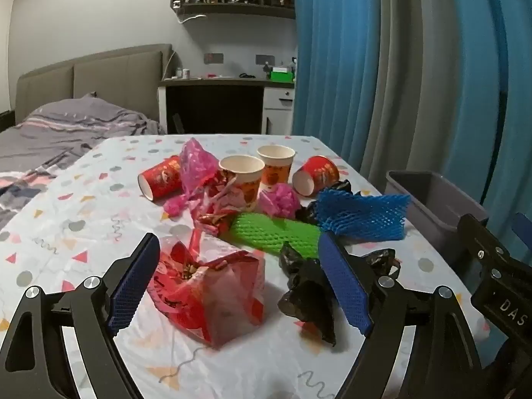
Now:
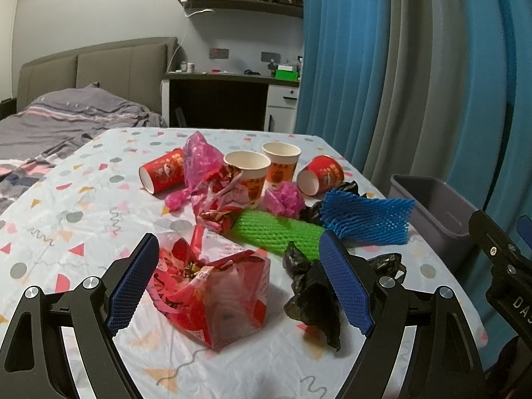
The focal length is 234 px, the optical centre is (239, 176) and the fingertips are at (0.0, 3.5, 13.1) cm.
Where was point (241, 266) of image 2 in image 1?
[237, 266]
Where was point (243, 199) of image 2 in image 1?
[239, 202]
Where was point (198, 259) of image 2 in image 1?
[196, 261]
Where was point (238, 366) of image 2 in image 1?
[238, 363]
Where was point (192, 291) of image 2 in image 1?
[190, 290]
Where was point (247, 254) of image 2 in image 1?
[241, 255]
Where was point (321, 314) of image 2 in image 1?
[318, 312]
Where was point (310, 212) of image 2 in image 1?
[306, 211]
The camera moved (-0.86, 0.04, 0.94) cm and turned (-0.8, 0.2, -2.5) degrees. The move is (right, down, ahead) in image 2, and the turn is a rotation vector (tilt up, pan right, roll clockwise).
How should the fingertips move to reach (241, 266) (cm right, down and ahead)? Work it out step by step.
Match in image 1: (237, 266)
Lens distortion: small
With the camera's turn undone = (237, 266) rotated by (0.8, -0.2, 2.5) degrees = (232, 262)
Shift in x = 232 - 241 = -9 px, too small to triangulate
Depth by eye ≈ 19.7 cm
Right of the camera ≈ 0.2 cm
Down from the camera ≈ 8.1 cm
From the fingertips = (right, down, depth) - fingertips = (0.2, 8.1, 19.7) - (0.0, 3.5, 13.1) = (0.2, 4.6, 6.6) cm
If I closed now, would that point be between the fingertips? no
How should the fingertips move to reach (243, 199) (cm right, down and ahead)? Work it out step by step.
Match in image 1: (239, 202)
Lens distortion: small
With the camera's turn undone = (239, 202) rotated by (0.8, -0.2, 2.5) degrees = (237, 199)
Shift in x = 237 - 243 = -6 px, too small to triangulate
Depth by eye ≈ 32.8 cm
Right of the camera = (x - centre x) × depth / focal length = (243 - 239) × 32.8 / 234 = 0.6 cm
Down from the camera = (y - centre y) × depth / focal length = (199 - 176) × 32.8 / 234 = 3.2 cm
From the fingertips = (right, down, depth) - fingertips = (0.6, 3.2, 32.8) - (0.0, 3.5, 13.1) = (0.6, -0.3, 19.7) cm
If I closed now, would that point be between the fingertips? no
